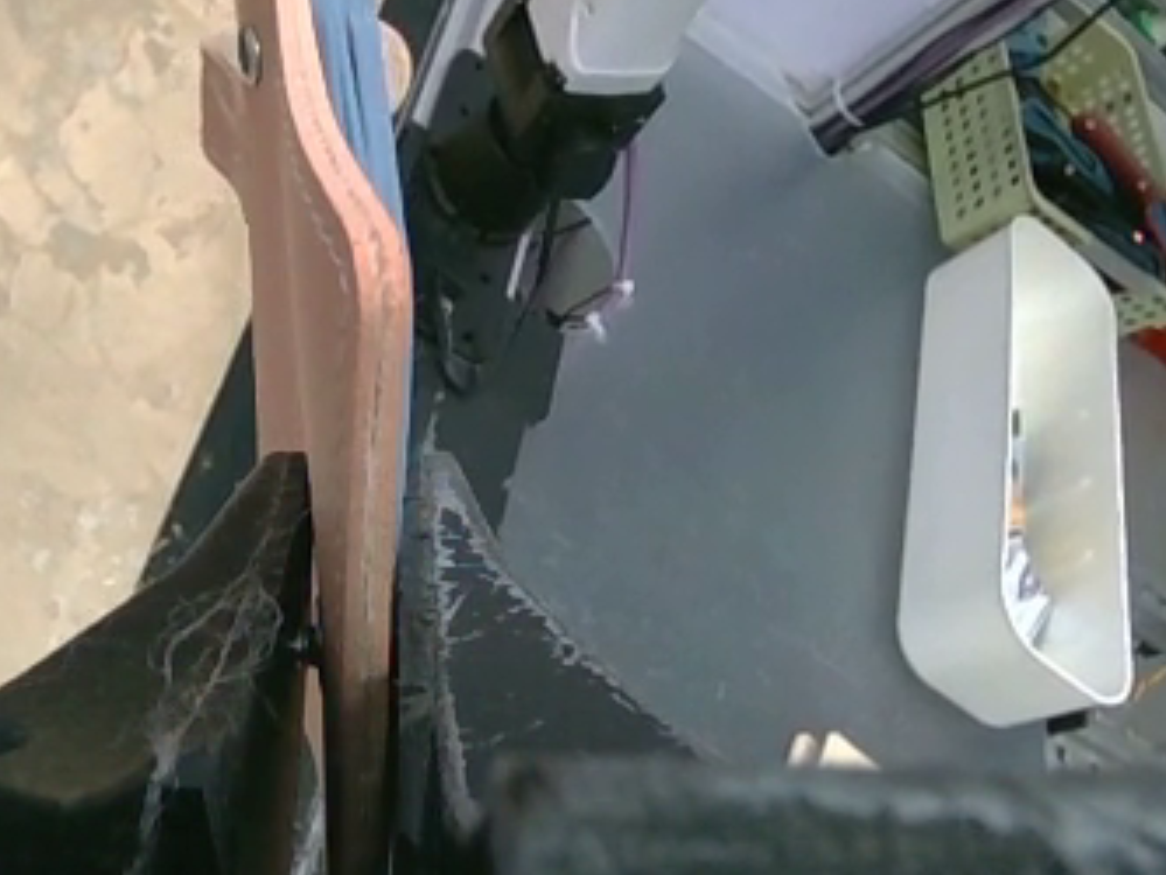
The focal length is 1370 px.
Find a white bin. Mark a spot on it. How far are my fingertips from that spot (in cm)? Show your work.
Where the fingertips would meet: pixel (365, 486), depth ~ 14.8 cm
White bin: pixel (1020, 316), depth ~ 89.5 cm
Forward = object depth - fingertip depth = 89.5 - 14.8 = 74.7 cm
Right of the fingertips ~ 39.0 cm
Down from the fingertips ~ 1.5 cm
Total distance = sqrt(forward**2 + right**2 + down**2) = sqrt(74.7**2 + 39.0**2 + 1.5**2) = 84.3 cm
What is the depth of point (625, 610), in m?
0.67
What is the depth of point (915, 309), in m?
0.95
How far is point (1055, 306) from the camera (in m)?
0.92
